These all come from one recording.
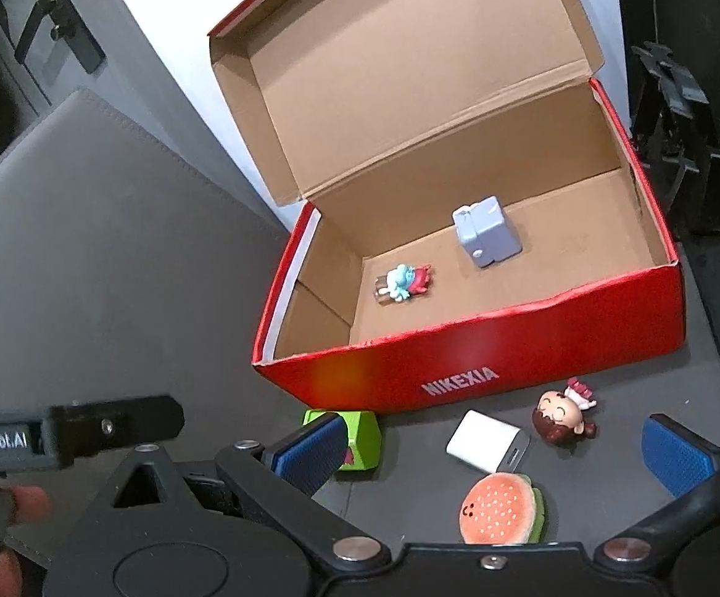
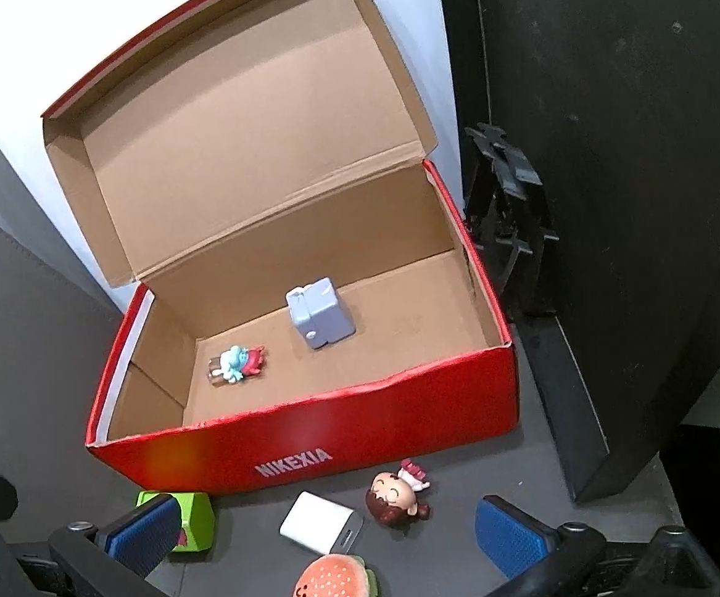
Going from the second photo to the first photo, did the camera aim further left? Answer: Yes
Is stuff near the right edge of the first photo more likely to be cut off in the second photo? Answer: No
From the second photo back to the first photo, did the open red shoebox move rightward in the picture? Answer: Yes
